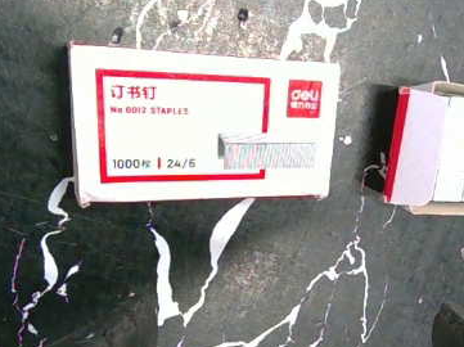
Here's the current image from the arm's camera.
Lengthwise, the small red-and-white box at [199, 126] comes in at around 7 centimetres.
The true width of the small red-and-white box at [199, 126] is 4 centimetres.
